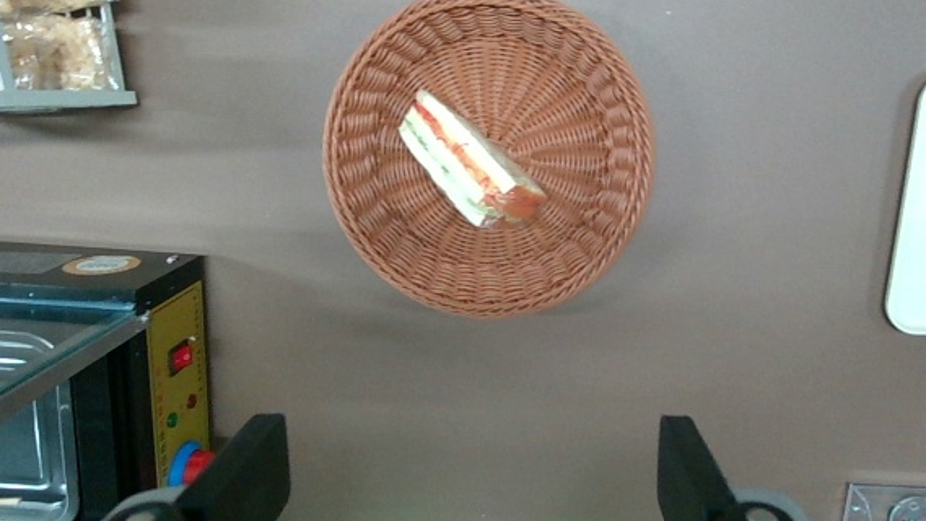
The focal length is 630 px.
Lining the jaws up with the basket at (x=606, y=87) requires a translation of 3.4 inches right and 4.1 inches up.
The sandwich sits 14.4 inches from the gripper's fingertips.
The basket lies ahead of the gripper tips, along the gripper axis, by 16.7 inches.
